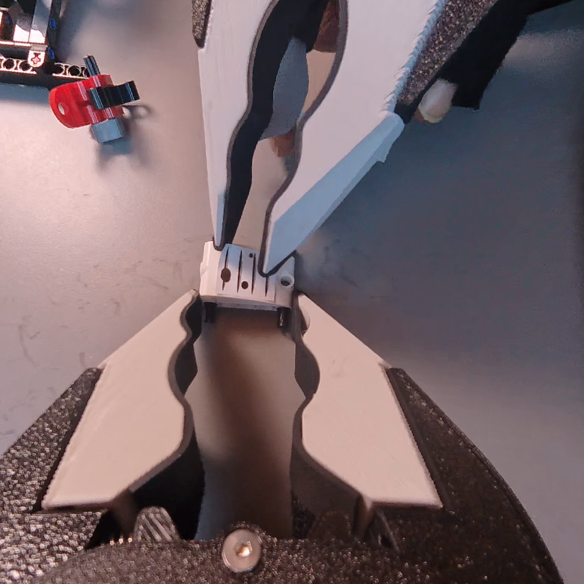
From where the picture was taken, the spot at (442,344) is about 15.9 centimeters away.
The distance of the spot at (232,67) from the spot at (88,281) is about 10.3 centimeters.
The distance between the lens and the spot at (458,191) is 18.6 centimeters.
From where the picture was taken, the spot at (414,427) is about 7.8 centimeters away.
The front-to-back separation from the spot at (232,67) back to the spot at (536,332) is 5.0 centimeters.
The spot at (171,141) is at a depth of 17.7 centimeters.
